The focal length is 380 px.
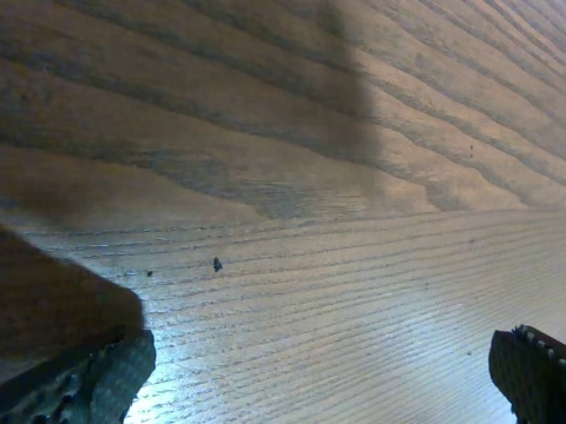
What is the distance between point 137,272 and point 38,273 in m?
0.020

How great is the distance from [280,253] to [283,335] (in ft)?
0.099

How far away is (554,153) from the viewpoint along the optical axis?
224mm

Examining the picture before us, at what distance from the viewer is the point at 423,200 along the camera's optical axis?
15.8 cm

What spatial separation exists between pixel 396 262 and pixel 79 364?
0.391 feet

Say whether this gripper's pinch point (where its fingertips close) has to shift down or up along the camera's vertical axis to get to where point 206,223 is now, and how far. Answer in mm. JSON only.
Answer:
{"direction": "up", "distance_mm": 31}

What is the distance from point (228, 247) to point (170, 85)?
0.149 ft

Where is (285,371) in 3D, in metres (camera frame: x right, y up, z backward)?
(0.001, -0.057, -0.136)

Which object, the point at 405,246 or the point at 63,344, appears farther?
the point at 405,246

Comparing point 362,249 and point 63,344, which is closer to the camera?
point 63,344

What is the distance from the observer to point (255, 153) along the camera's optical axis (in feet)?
0.356

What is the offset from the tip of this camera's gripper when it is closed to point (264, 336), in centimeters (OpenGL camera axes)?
(-1.5, -0.7, -3.2)

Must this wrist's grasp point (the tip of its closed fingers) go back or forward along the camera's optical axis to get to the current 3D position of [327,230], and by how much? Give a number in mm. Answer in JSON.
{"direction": "forward", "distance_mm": 36}

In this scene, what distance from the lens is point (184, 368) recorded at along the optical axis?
11.3 centimetres

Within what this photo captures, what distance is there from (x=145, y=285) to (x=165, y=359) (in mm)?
24

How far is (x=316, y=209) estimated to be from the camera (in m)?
0.126

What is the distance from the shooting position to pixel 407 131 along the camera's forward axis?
14.2 cm

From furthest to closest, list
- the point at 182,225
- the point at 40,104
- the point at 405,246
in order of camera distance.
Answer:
1. the point at 405,246
2. the point at 182,225
3. the point at 40,104

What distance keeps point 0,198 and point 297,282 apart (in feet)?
0.268

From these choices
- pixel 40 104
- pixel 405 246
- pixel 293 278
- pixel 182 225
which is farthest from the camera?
pixel 405 246

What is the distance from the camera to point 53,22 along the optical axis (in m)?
0.078

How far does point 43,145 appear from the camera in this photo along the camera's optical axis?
0.268 ft

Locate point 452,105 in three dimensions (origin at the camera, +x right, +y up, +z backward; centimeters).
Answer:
(7.1, 4.5, -15.4)

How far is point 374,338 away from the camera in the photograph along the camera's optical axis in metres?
0.161

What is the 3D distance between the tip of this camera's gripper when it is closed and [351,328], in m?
0.060

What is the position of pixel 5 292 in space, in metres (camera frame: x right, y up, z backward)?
(-0.057, -0.017, -0.085)
